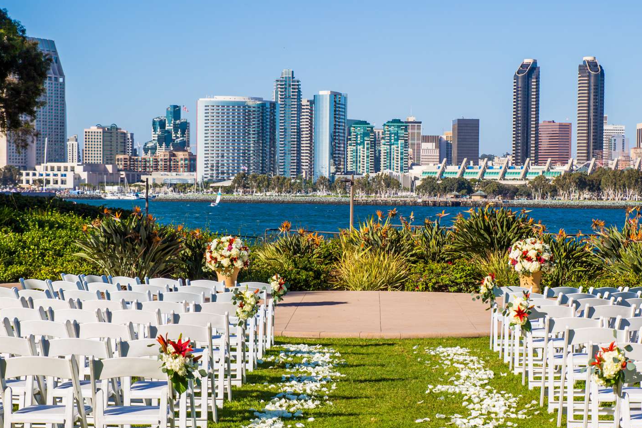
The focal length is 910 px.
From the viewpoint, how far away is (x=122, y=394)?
7305mm

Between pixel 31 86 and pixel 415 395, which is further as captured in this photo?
pixel 31 86

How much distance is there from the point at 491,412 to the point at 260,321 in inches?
142

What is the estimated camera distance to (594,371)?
634 cm

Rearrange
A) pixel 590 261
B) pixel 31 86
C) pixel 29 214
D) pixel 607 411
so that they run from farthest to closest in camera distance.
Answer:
pixel 31 86, pixel 29 214, pixel 590 261, pixel 607 411

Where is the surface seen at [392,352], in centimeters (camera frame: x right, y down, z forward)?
(93, 180, 1178)

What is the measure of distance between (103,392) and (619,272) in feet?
44.6

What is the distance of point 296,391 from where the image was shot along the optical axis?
366 inches

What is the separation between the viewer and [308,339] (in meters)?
13.1

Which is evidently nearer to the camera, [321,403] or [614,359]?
[614,359]

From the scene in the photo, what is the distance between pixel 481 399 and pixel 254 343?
336 cm

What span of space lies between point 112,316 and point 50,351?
197 centimetres

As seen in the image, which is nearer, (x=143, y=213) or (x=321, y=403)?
(x=321, y=403)

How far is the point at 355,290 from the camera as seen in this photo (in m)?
18.7

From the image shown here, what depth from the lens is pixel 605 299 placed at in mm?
9894

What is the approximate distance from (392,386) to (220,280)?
20.2 feet

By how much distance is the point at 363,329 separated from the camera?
534 inches

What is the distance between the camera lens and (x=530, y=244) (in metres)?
13.5

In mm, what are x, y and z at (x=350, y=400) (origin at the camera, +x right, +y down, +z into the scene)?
(287, 1829, 8898)

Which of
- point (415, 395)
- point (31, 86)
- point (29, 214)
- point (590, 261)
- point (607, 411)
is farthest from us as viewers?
point (31, 86)

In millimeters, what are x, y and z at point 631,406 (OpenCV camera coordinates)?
(2674, 1661, 7650)

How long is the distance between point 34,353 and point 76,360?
80cm

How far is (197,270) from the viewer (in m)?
18.2
